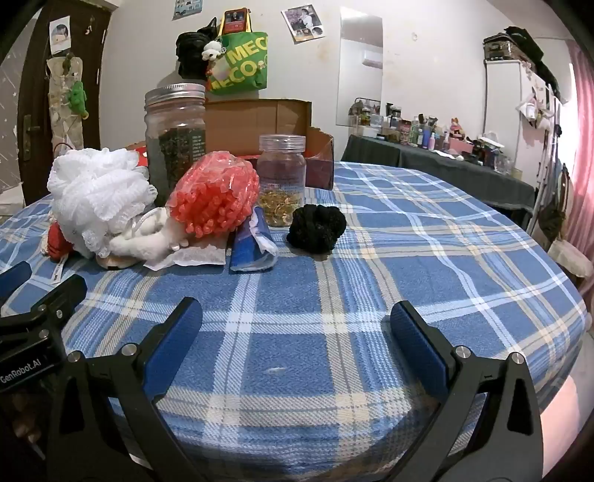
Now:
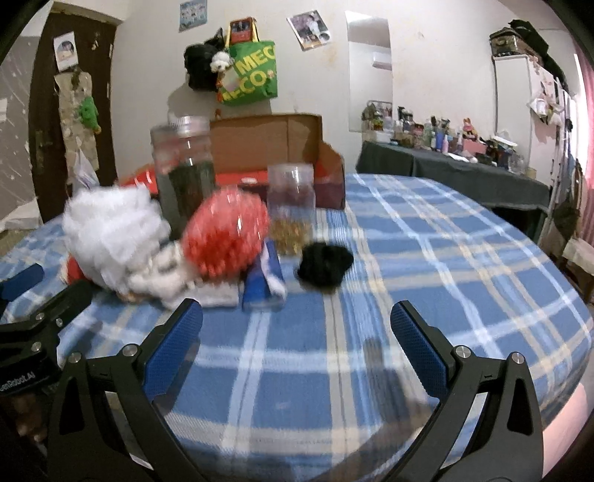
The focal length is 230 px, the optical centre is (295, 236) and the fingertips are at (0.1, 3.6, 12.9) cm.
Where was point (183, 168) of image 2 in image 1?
[175, 133]
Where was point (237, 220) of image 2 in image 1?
[228, 178]
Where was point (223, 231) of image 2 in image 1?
[213, 187]
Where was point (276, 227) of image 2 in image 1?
[265, 196]
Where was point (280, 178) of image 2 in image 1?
[271, 146]
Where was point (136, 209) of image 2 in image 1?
[124, 169]
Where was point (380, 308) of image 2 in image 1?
[374, 273]
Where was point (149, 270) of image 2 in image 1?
[132, 232]
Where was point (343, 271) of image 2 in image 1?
[335, 234]
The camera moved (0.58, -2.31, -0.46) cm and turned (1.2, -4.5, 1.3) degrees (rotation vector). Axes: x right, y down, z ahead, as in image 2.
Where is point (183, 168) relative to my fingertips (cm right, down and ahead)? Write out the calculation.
In image 1: (175, 133)
Lens distortion: too large to triangulate
Depth ≈ 16.7 cm
Right of the camera ≈ -9.1 cm
Down from the camera ≈ -5.6 cm
Offset = (right, down, depth) − fingertips = (-9.1, -5.6, 16.7) − (0.1, 3.6, 12.9) = (-9.2, -9.2, 3.8) cm
Would closing now pinch that exact spot? no
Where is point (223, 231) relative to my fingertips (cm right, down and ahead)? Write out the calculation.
In image 1: (213, 187)
Lens distortion: too large to triangulate
Depth ≈ 14.2 cm
Right of the camera ≈ -4.6 cm
Down from the camera ≈ -0.3 cm
Offset = (right, down, depth) − fingertips = (-4.6, -0.3, 14.2) − (0.1, 3.6, 12.9) = (-4.7, -3.9, 1.3) cm
Would closing now pinch that exact spot? no
